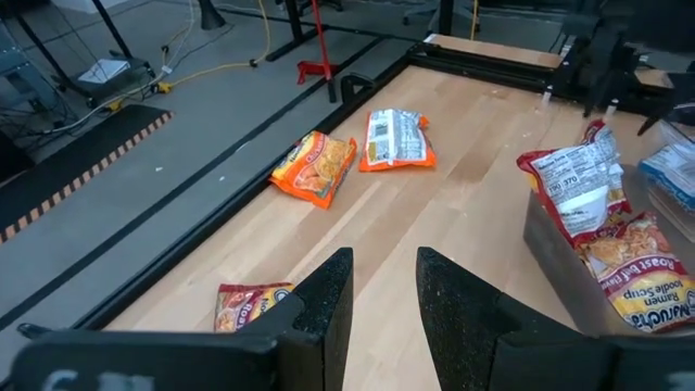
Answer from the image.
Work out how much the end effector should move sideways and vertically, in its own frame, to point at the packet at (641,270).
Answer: You'd move 10.9 inches to the right and 5.1 inches down.
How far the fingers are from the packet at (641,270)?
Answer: 14.5 inches from the fingertips.
